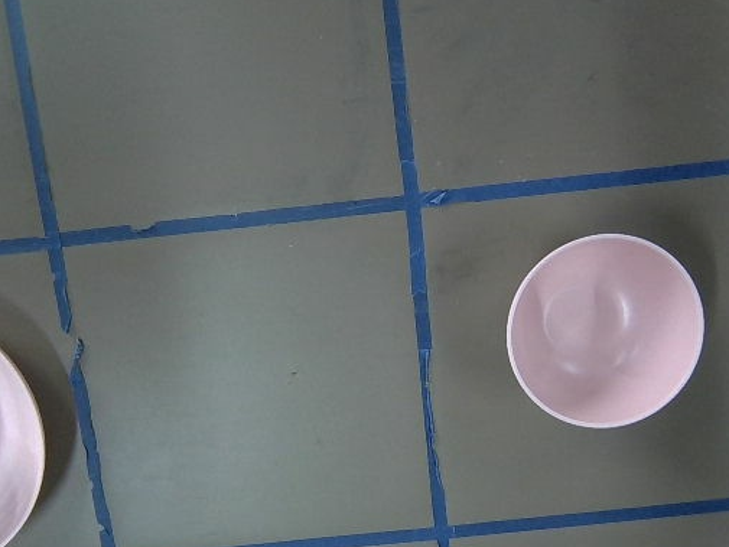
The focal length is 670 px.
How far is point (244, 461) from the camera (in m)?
0.474
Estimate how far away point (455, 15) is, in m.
0.422
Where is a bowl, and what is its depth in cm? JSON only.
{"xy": [604, 324], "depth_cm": 45.1}
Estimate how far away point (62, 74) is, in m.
0.429
